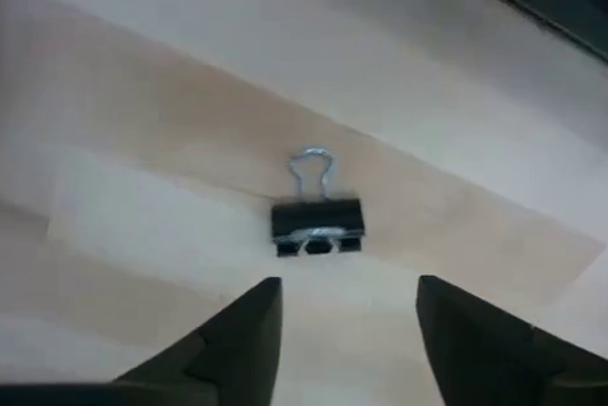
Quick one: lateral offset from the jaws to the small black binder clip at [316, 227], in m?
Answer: left: 0.012 m
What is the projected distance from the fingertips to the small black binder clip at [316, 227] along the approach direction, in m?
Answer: 0.041 m
